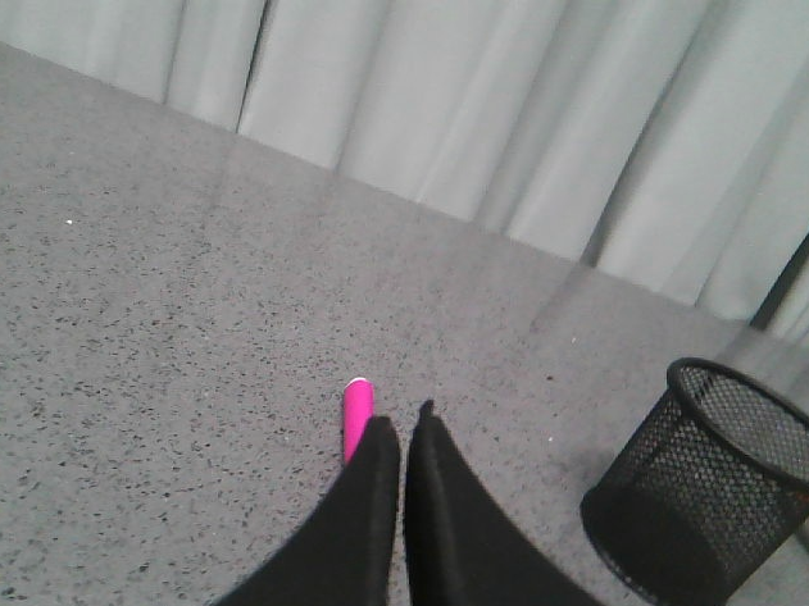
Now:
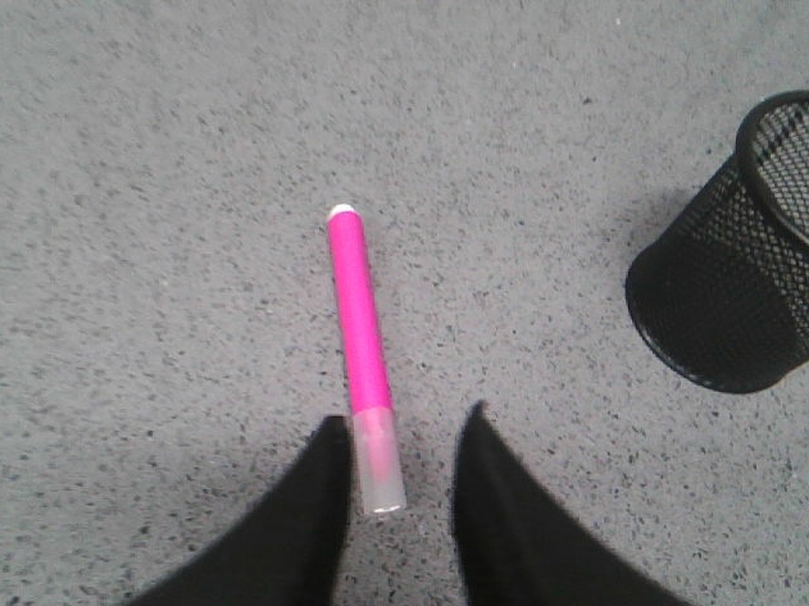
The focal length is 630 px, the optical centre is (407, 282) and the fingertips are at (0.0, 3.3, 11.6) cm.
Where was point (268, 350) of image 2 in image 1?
[279, 464]
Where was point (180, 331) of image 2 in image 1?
[210, 429]
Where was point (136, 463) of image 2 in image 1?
[149, 513]
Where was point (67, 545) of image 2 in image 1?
[71, 559]
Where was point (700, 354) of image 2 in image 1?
[644, 568]
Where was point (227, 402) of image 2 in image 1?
[237, 492]
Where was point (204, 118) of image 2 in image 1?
[263, 303]
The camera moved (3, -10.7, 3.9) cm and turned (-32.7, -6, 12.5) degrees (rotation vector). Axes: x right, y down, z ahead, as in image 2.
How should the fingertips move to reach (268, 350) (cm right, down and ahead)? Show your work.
In image 1: (279, 464)
Lens distortion: small
Corrected for the turn = (279, 464) rotated by (32.7, 6, -12.5) degrees = (350, 113)
Parallax in y = 113 - 350 = -237 px
Pixels from centre = 113 - 282 = -169 px
Depth = (focal length · move down - pixels from centre · move ahead) / parallax = (630 · (-10.7) - (-169) · 3.9) / (-237) = (-6741 - (-659.1)) / (-237) = -6081.9 / (-237) = 25.7 cm
Right of the camera = (x - centre x) · depth / focal length = (268 - 407) · 25.7 / 630 = -5.7 cm
Down from the camera = (y - centre y) · depth / focal length = (350 - 282) · 25.7 / 630 = 2.8 cm
From the fingertips = (right, down, depth) - fingertips = (-5.7, 2.8, 25.7) - (0.0, 3.3, 11.6) = (-5.7, -0.5, 14.1) cm
Between the fingers? no
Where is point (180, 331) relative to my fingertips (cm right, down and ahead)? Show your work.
In image 1: (210, 429)
Lens distortion: small
Corrected for the turn = (210, 429) rotated by (32.7, 6, -12.5) degrees = (275, 95)
Parallax in y = 95 - 331 = -236 px
Pixels from centre = 95 - 282 = -187 px
Depth = (focal length · move down - pixels from centre · move ahead) / parallax = (630 · (-10.7) - (-187) · 3.9) / (-236) = (-6741 - (-729.3)) / (-236) = -6011.7 / (-236) = 25.5 cm
Right of the camera = (x - centre x) · depth / focal length = (180 - 407) · 25.5 / 630 = -9.2 cm
Down from the camera = (y - centre y) · depth / focal length = (331 - 282) · 25.5 / 630 = 2.0 cm
From the fingertips = (right, down, depth) - fingertips = (-9.2, 2.0, 25.5) - (0.0, 3.3, 11.6) = (-9.2, -1.3, 13.9) cm
Between the fingers? no
